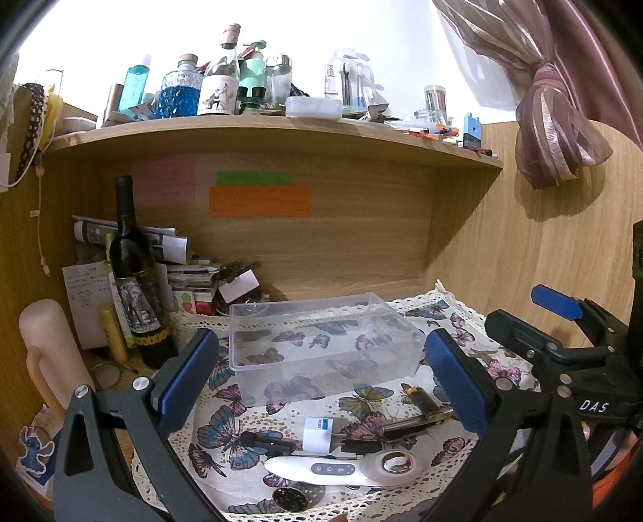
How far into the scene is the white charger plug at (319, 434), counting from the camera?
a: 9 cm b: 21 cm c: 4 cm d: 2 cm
b
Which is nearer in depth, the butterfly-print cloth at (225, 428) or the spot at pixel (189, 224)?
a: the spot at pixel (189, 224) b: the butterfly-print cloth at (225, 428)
b
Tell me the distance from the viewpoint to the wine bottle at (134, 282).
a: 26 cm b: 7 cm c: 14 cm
a
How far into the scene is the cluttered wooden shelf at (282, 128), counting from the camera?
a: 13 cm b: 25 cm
b
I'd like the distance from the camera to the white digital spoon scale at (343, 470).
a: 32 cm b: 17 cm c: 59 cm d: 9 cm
b
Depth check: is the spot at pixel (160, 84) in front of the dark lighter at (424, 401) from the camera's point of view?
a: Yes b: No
b
